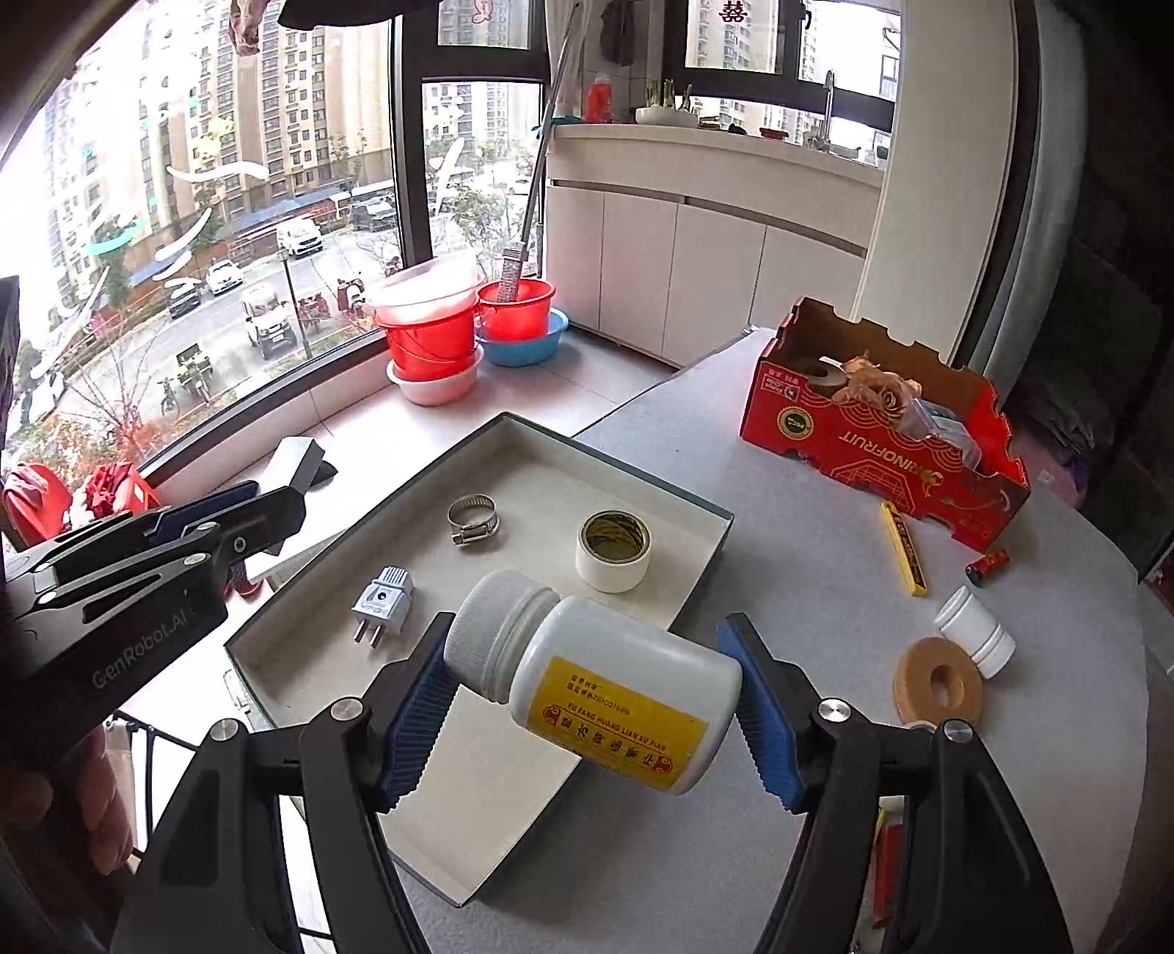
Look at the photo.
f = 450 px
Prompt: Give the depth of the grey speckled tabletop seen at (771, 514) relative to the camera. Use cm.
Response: Maybe 34.7 cm.

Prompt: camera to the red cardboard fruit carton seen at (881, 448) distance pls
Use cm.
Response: Roughly 33.2 cm from the viewpoint.

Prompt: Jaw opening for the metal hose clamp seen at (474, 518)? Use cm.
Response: Best guess: 3.6 cm.

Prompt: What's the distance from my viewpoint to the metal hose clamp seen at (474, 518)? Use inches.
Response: About 12.6 in.

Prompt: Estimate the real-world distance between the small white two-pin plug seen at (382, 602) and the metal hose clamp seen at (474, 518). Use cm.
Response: That's roughly 9.5 cm.

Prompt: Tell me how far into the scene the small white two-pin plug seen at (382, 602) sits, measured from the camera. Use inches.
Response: I'd estimate 9.8 in.

